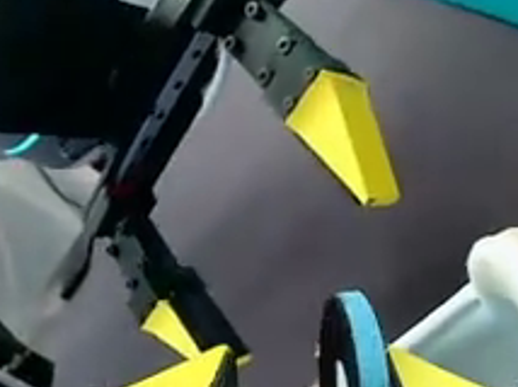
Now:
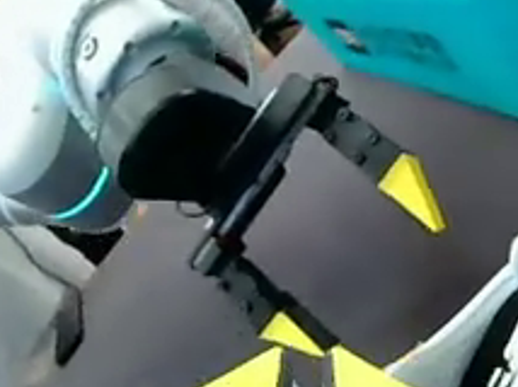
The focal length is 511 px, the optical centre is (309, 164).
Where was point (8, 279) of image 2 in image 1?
[27, 208]
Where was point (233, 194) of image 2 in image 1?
[130, 127]
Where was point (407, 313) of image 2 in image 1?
[385, 293]
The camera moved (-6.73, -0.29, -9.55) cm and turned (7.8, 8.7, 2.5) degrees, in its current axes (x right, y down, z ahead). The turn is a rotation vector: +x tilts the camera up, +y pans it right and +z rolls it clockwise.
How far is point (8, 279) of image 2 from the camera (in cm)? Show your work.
In image 1: (27, 208)
Lens distortion: too large to triangulate
Depth ≈ 84.0 cm
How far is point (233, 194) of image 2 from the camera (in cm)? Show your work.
In image 1: (130, 127)
Lens distortion: too large to triangulate
Depth ≈ 29.2 cm
